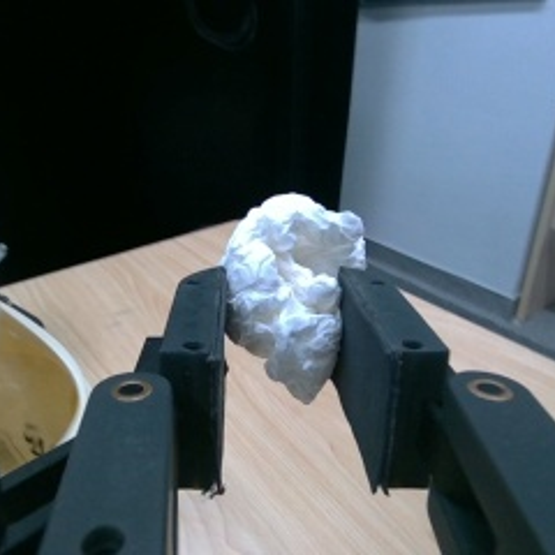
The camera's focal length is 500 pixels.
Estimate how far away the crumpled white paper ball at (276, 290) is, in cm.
10.0
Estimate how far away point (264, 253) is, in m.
0.098
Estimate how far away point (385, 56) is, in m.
1.601
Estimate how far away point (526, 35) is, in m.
1.290
